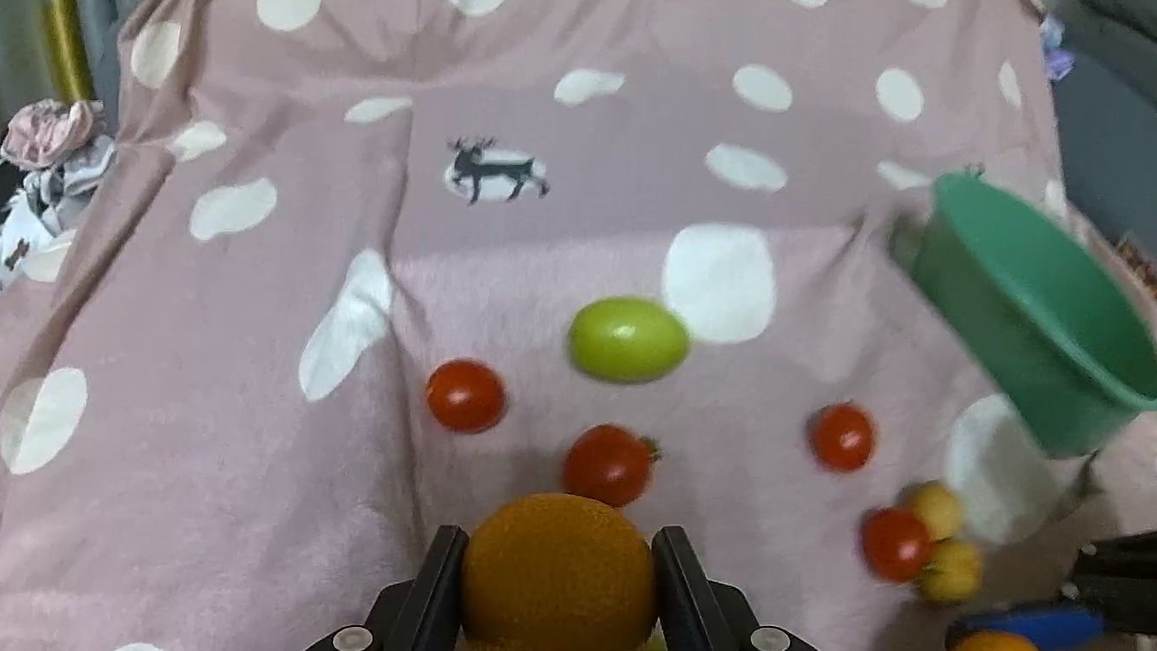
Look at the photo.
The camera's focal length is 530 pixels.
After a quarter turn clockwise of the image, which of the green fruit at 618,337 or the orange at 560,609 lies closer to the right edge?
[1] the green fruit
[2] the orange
[1] the green fruit
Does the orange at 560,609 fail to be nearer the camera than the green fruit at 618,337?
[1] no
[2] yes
[1] no
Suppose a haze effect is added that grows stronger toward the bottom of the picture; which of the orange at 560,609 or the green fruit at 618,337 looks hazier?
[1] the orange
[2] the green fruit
[1] the orange
